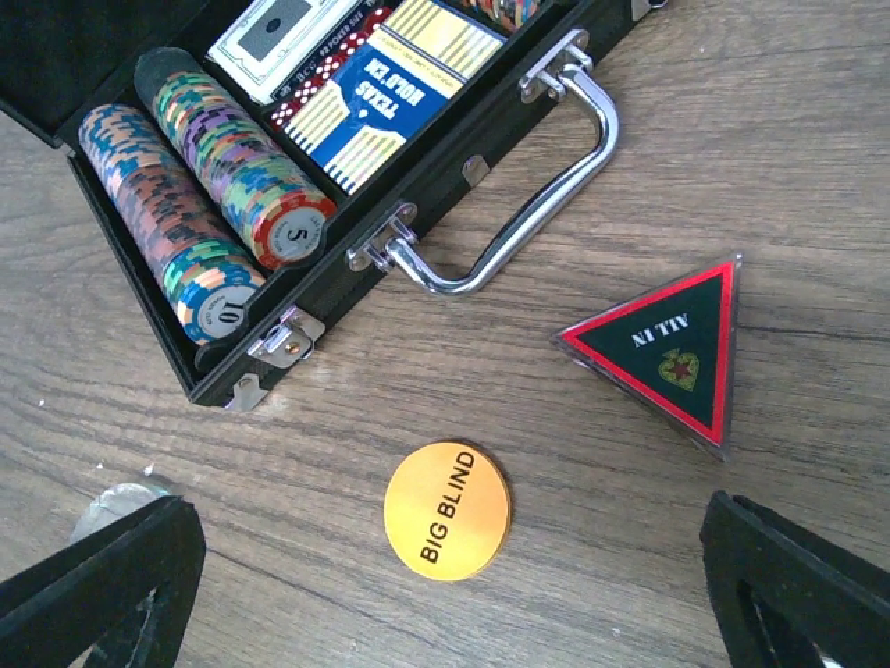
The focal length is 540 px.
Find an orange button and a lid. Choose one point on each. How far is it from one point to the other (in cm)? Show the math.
Orange button: pixel (447, 504), depth ≈ 19.3 cm
Lid: pixel (63, 49), depth ≈ 30.1 cm
Offset in the image plane ≈ 30.7 cm
Depth offset = 30.1 − 19.3 = 10.8 cm
Total distance = √(offset in the image plane² + depth offset²) = √(30.7² + 10.8²) = 32.5 cm
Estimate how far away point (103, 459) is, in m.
0.269
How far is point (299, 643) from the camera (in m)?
0.200
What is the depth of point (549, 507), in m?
0.183
